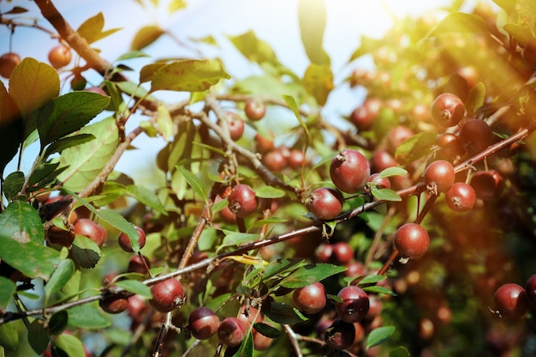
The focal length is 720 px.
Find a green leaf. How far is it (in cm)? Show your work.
Pixel: (32, 89)
Endpoints: (25, 138), (37, 60)
Apparent size = √((37 − 25)² + (138 − 60)²) = 79 px
Actual size ≈ 4.2 cm
Depth = focal length × actual size / apparent size = 720 × 4.2 / 79 = 38.3 cm
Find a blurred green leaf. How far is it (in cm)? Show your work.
Pixel: (188, 75)
Endpoints: (151, 81), (228, 73)
Apparent size = √((228 − 151)² + (81 − 73)²) = 77 px
Actual size ≈ 4.9 cm
Depth = focal length × actual size / apparent size = 720 × 4.9 / 77 = 45.8 cm
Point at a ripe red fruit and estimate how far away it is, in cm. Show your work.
Pixel: (349, 171)
Endpoints: (347, 148), (352, 192)
Apparent size = √((352 − 347)² + (192 − 148)²) = 44 px
Actual size ≈ 2.4 cm
Depth = focal length × actual size / apparent size = 720 × 2.4 / 44 = 39.3 cm
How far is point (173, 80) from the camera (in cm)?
45.9
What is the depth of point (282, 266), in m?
0.387
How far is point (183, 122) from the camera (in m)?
0.557
